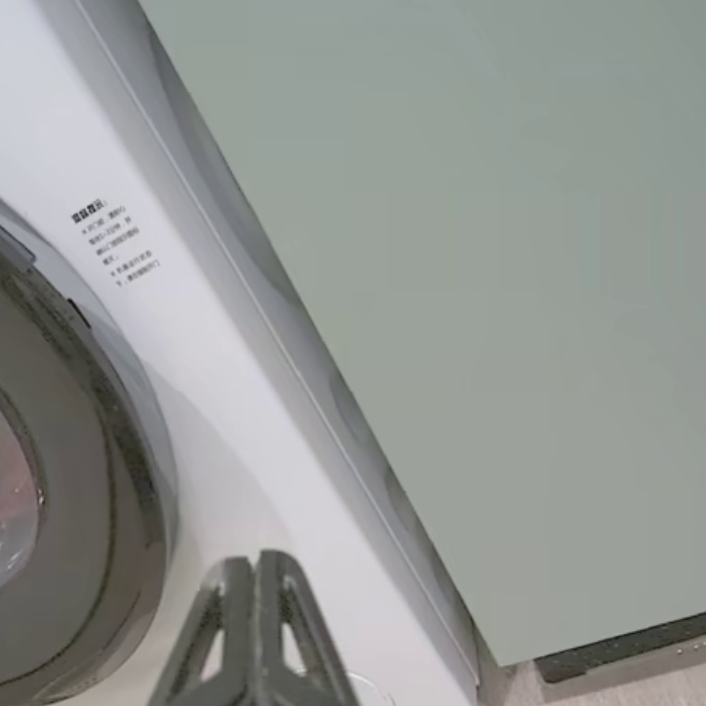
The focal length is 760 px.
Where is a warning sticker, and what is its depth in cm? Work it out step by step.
Location: (106, 225)
Edges: (92, 202), (140, 276)
Size in pixels = √((140 − 92)² + (276 − 202)²) = 88 px
Real size ≈ 4.7 cm
Distance = focal length × real size ÷ size in pixels = 760 × 4.7 ÷ 88 = 40.6 cm
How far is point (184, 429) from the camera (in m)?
0.492
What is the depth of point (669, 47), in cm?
34.8
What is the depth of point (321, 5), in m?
0.351
